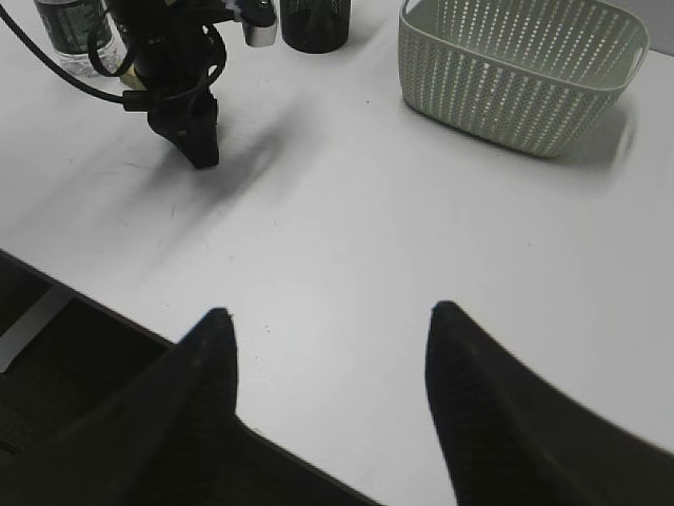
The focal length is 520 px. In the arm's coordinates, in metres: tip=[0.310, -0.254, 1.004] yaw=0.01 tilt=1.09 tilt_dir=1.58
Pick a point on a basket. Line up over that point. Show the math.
Basket: at (522, 74)
Spot straight below the gripper: below the image
Gap right in the image: about 0.158 m
Gap up in the image: about 0.300 m
Image right, in the arm's axes = (cos(yaw), sin(yaw)) = (cos(0.01), sin(0.01)) = (1.000, 0.010)
Image up, in the arm's axes = (-sin(yaw), cos(yaw)) = (-0.010, 1.000)
Move = gap right * image right + gap up * image up = 0.158 * (1.000, 0.010) + 0.300 * (-0.010, 1.000) = (0.155, 0.302) m
Target = tip + move = (0.310, -0.254) + (0.155, 0.302) = (0.465, 0.048) m
Length of the move = sqrt(0.155^2 + 0.302^2) = 0.339 m
Lined up already (within 0.02 m)? 0.339 >= 0.02, so no
